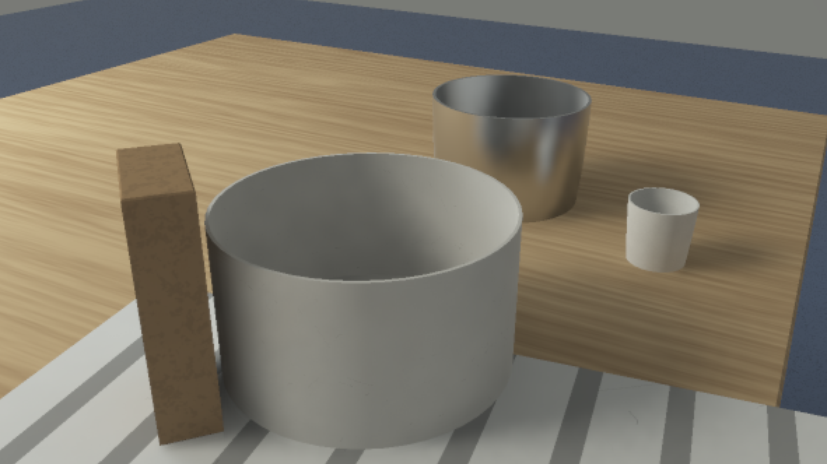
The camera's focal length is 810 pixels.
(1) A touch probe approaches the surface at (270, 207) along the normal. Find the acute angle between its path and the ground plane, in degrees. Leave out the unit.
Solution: 0
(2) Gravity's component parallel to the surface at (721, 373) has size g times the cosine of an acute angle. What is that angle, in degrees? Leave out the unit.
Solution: 90
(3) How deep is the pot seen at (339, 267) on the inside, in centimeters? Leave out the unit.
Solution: 7.7
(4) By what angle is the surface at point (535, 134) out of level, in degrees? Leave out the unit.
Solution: 89
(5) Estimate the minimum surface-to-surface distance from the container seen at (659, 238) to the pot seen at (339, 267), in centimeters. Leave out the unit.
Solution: 11.3
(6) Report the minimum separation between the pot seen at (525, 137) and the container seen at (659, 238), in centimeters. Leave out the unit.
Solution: 5.9
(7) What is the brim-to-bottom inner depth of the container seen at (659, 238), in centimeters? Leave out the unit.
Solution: 3.5
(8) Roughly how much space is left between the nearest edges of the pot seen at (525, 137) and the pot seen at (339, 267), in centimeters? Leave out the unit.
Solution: 10.1
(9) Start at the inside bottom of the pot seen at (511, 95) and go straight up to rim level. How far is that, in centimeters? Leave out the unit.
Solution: 7.5
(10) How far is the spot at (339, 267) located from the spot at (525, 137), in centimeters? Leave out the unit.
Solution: 15.6
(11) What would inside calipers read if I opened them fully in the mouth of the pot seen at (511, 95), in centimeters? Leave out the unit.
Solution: 11.0
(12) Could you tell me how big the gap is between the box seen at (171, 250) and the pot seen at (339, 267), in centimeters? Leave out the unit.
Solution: 0.5
